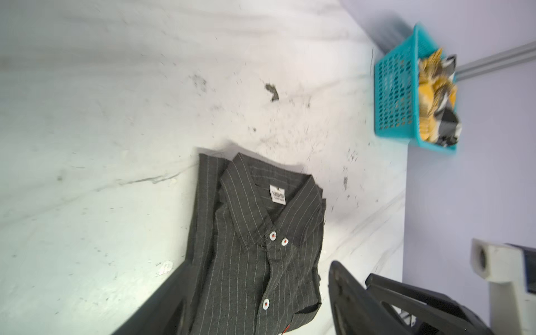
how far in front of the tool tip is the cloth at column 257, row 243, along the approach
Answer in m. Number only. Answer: 0.114
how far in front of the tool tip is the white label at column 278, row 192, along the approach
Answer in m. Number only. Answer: 0.169
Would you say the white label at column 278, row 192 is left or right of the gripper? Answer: right
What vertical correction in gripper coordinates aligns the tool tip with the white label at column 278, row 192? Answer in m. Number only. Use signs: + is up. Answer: -0.069
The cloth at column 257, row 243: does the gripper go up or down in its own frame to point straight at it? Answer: down
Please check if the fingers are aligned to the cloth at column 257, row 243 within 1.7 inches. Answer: no
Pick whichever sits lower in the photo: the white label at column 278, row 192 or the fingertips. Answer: the fingertips
